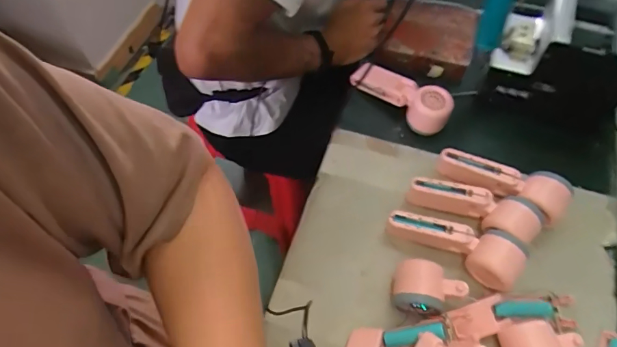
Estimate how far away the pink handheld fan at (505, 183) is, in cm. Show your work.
Edge pixels: (443, 149), (568, 205)
True size: about 18.5 cm
Apparent size = sqrt((568 - 443)^2 + (205 - 149)^2) = 137 px
Focal length: about 430 px
Distance from the camera = focal length * true size / apparent size = 430 * 18.5 / 137 = 58.1 cm
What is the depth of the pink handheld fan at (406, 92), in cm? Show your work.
Edge pixels: (353, 73), (447, 120)
True size: about 16.3 cm
Apparent size = sqrt((447 - 353)^2 + (120 - 73)^2) = 105 px
Distance from the camera = focal length * true size / apparent size = 430 * 16.3 / 105 = 66.8 cm
